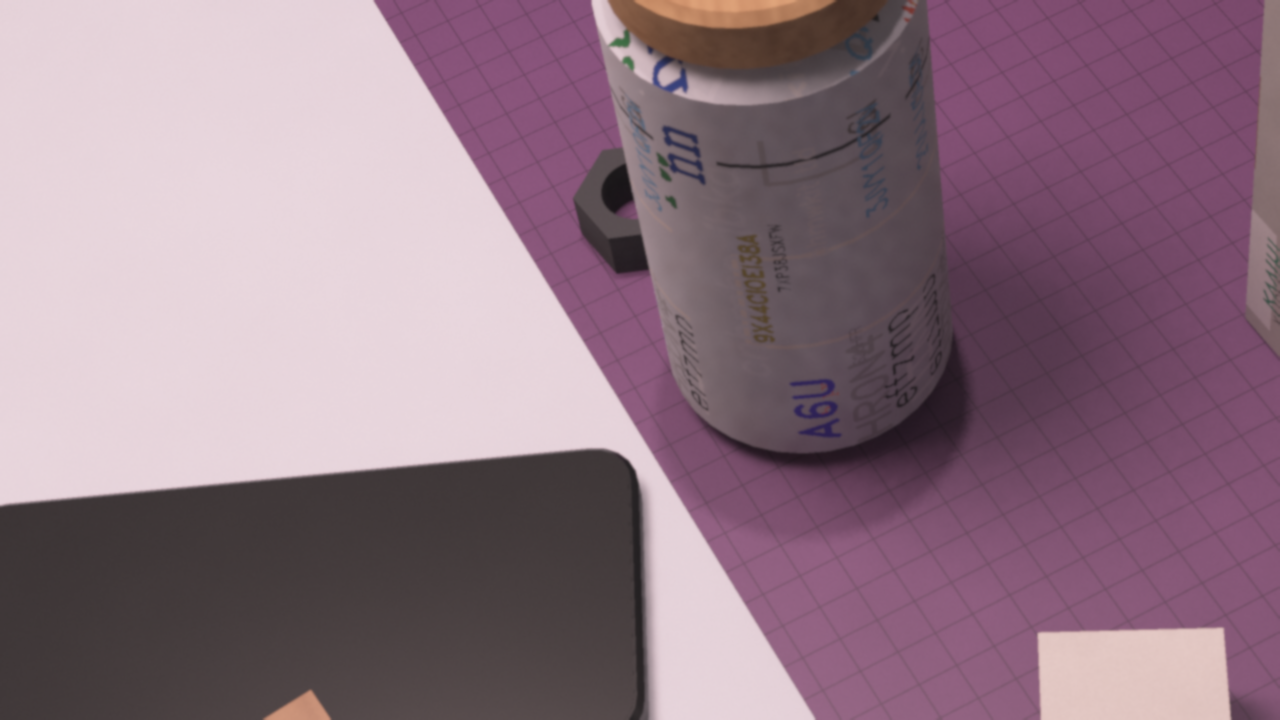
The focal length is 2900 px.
Query: Which is closest to the camera between point (1088,713) and point (0,49)?
Result: Point (1088,713) is in front.
Query: What's the depth of point (755,49) in this frame? Measure in cm.
Result: 51.3 centimeters or so.
Query: What depth does the camera see point (691,263) at? Measure in cm.
Result: 57.1 centimeters, roughly.
Query: camera to point (781,73) distance pls
Measure in cm.
Result: 52.0 centimeters.
Query: Estimate the distance from the camera to point (449,530). Measure in cm.
Result: Its depth is about 61.3 centimeters.
